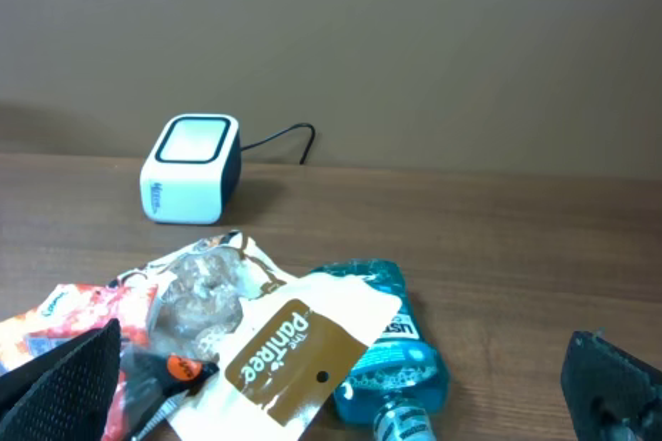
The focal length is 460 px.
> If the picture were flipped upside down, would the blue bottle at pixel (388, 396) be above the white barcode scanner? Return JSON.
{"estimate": "yes"}
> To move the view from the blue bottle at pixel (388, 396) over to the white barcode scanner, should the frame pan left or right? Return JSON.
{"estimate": "left"}
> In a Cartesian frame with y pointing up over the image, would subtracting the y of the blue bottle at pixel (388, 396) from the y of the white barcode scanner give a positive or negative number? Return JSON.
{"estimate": "positive"}
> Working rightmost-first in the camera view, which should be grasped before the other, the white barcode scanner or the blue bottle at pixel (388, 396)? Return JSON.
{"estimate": "the blue bottle"}
